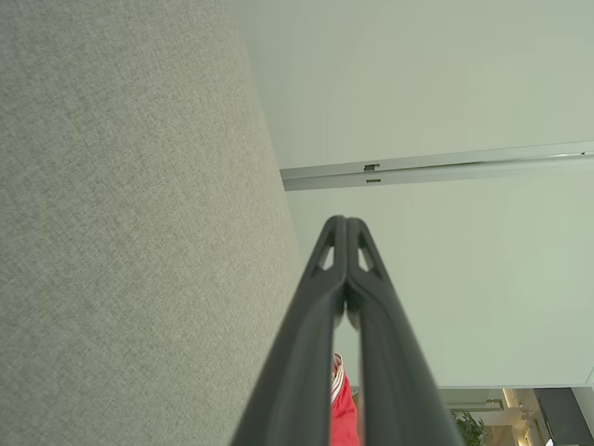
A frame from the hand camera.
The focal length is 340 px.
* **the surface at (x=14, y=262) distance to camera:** 13.5cm
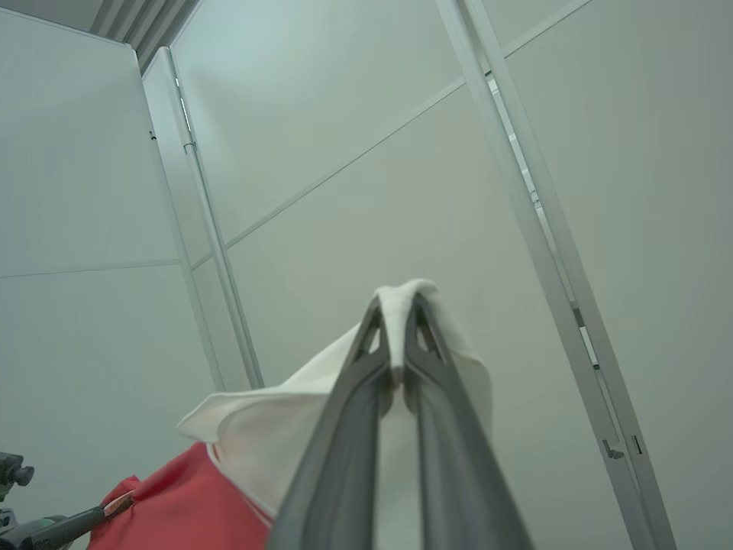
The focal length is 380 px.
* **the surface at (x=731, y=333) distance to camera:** 42.8cm
